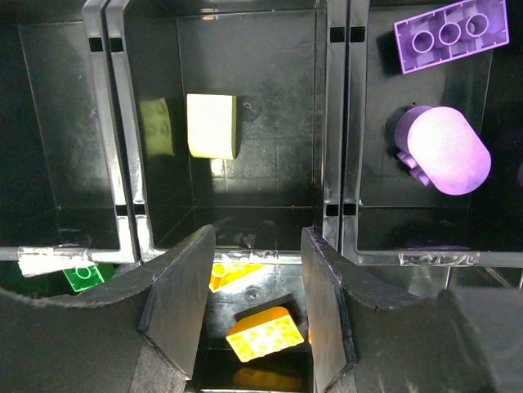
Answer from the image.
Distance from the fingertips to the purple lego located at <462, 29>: 18 centimeters.
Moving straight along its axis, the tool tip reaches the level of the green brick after 4 centimeters.
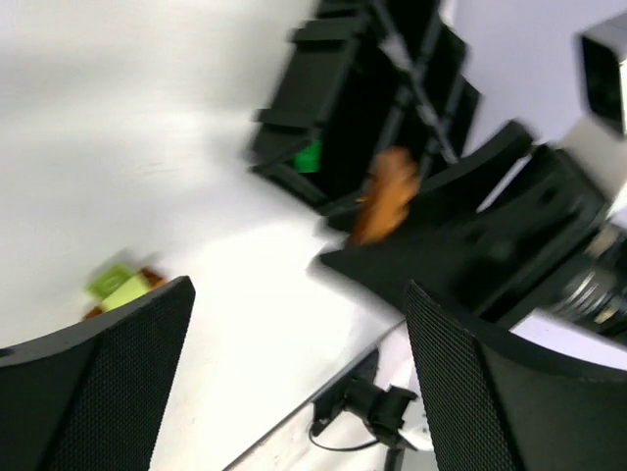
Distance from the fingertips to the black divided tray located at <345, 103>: 36 centimeters.
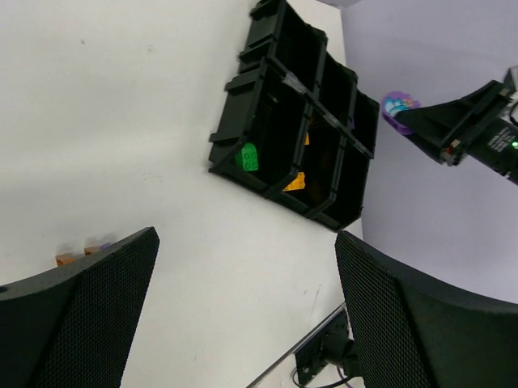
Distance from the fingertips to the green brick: 37 centimeters.
